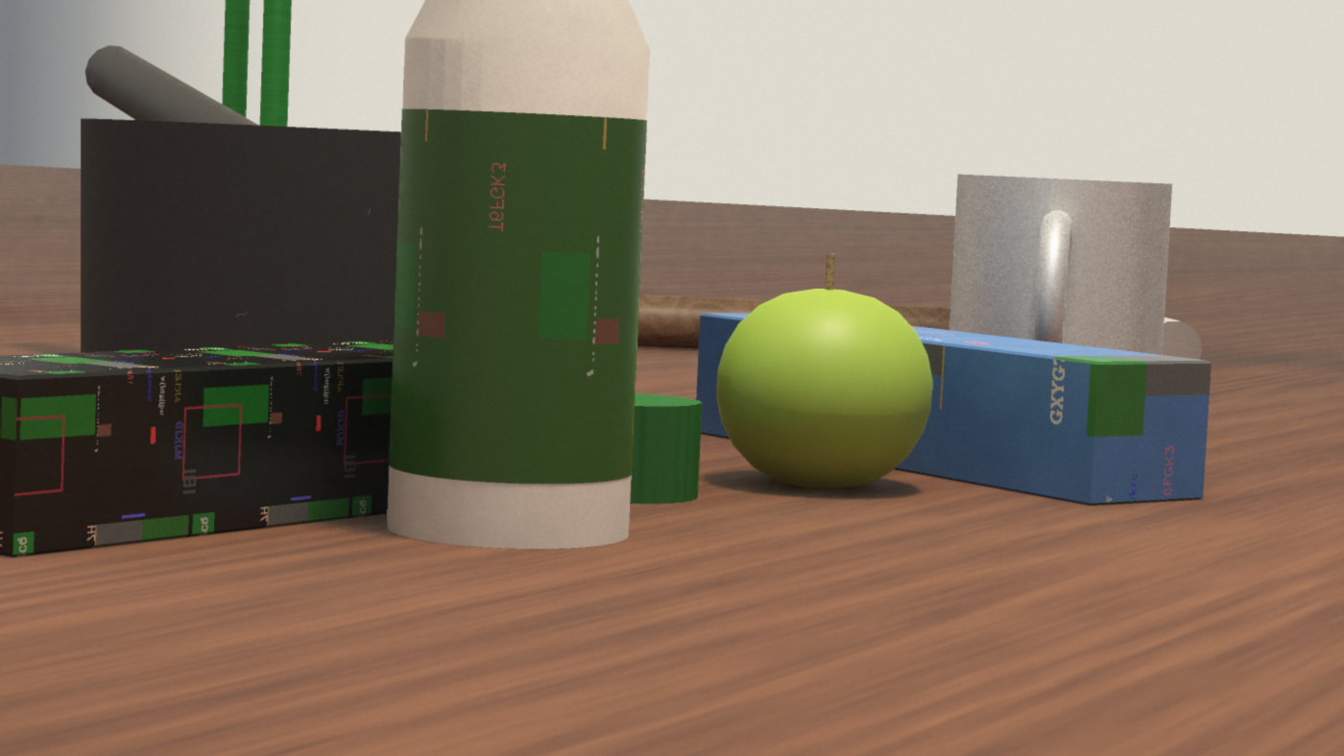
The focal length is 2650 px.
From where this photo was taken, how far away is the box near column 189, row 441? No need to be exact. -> 600 millimetres.
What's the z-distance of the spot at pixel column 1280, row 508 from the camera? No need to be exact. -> 750 millimetres.
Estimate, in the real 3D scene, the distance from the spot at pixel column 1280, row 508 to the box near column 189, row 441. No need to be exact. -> 319 millimetres.
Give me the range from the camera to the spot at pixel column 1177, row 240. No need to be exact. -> 4254 millimetres.
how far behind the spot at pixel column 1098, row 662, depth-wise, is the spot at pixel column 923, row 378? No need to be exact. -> 236 millimetres.
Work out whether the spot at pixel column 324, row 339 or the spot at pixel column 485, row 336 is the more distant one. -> The spot at pixel column 324, row 339.
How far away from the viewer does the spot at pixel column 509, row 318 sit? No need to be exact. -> 603 millimetres.
